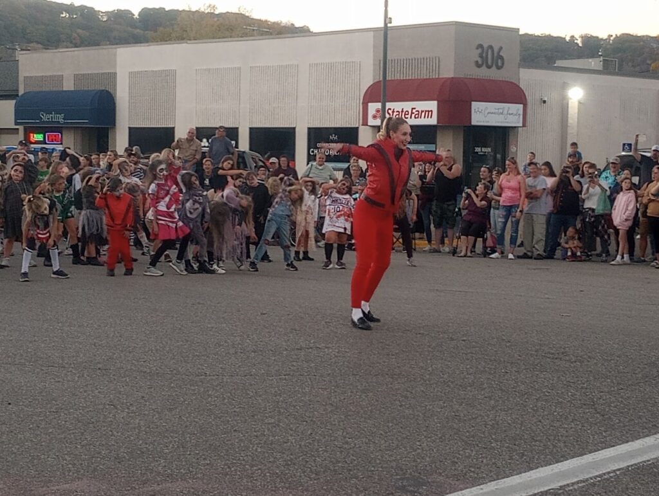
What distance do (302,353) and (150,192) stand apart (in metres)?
7.36

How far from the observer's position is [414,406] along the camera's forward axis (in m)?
7.08

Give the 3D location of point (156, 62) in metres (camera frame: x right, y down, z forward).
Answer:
(-7.47, -8.04, 46.56)

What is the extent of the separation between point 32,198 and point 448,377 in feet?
28.3

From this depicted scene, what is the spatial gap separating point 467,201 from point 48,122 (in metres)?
33.0

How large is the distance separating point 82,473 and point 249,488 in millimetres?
921

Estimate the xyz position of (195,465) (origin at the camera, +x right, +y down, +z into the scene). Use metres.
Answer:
(-0.71, 1.16, 5.75)

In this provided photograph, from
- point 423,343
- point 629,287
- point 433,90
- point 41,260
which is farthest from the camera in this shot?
point 433,90

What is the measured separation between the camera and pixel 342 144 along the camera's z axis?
9.68 meters

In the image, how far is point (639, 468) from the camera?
5.74 m

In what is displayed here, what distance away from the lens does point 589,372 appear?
8227mm

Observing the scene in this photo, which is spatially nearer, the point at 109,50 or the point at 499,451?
the point at 499,451

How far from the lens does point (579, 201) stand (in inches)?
759

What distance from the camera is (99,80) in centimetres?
4875

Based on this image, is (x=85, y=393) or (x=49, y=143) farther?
(x=49, y=143)

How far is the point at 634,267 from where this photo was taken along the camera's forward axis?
1767 centimetres

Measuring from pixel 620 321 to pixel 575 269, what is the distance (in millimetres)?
6329

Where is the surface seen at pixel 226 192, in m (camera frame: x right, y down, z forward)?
(-1.57, -0.86, 16.50)

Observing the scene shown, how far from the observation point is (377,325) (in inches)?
407

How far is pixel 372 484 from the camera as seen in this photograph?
545 centimetres

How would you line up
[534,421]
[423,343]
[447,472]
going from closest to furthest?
[447,472]
[534,421]
[423,343]

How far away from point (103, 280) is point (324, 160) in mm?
7820

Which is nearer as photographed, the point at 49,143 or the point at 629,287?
the point at 629,287
